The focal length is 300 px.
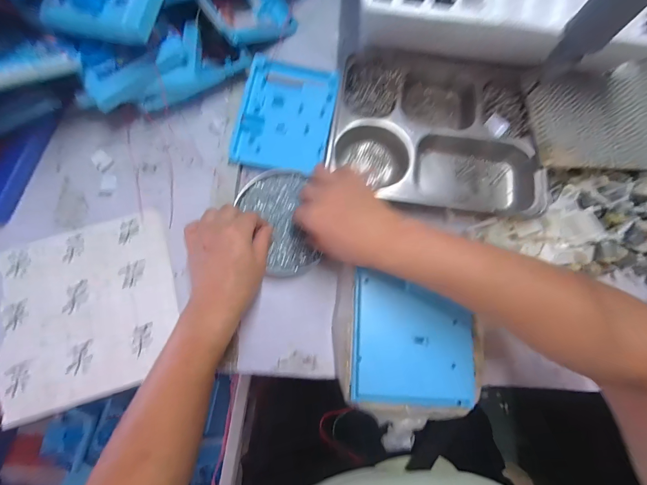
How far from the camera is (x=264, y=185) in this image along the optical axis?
0.395 m

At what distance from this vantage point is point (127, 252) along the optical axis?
0.385 metres

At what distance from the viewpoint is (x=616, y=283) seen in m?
0.386

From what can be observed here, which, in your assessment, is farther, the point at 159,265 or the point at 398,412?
the point at 159,265

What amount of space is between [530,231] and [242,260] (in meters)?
0.363

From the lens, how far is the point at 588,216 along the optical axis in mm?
375

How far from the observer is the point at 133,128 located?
1.380ft

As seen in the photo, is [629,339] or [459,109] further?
[459,109]

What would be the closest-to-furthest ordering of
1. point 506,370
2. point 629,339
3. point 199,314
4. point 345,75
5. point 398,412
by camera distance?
1. point 629,339
2. point 199,314
3. point 398,412
4. point 506,370
5. point 345,75

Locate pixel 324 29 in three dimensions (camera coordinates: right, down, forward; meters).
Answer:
(0.002, -0.335, 0.465)

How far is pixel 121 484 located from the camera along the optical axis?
0.239 meters

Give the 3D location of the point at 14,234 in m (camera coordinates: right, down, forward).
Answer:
(-0.405, -0.010, 0.387)

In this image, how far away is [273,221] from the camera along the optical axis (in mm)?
387

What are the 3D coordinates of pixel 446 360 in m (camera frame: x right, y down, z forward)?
(0.129, 0.125, 0.311)

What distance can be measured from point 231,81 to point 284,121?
105 millimetres

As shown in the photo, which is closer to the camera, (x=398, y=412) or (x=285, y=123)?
(x=398, y=412)

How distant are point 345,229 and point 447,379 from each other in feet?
0.627

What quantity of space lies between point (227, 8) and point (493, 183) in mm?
450

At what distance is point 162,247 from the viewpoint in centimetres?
38.5

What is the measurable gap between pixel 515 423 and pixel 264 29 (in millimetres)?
1244

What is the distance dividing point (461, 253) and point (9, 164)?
0.584m

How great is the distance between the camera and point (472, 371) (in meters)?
0.316

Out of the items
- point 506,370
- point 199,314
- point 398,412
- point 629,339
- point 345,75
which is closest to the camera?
point 629,339
